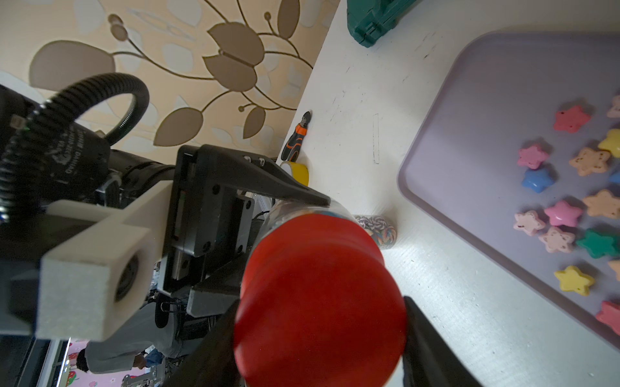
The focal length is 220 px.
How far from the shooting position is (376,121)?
1.300ft

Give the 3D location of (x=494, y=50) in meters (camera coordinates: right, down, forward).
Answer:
(0.216, -0.156, 0.261)

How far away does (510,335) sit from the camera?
0.23m

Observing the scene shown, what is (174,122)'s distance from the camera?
1.963 feet

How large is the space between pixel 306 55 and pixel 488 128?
529 mm

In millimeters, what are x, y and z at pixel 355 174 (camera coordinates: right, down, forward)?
(80, -27, 428)

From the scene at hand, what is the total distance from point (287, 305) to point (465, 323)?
0.30 metres

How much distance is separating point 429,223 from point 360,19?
341mm

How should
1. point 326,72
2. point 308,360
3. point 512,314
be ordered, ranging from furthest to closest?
point 326,72 > point 512,314 > point 308,360

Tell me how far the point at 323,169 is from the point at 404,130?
8.03 inches

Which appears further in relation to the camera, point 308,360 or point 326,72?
point 326,72

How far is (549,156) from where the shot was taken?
0.22 metres

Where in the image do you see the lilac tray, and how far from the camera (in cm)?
(469, 100), 27.8 cm

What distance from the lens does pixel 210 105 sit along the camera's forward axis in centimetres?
61.1

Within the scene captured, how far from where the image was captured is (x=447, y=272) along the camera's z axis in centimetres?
28.8

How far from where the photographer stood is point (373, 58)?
0.41m

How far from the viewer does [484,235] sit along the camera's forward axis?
0.26 m

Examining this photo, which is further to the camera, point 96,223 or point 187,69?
point 187,69
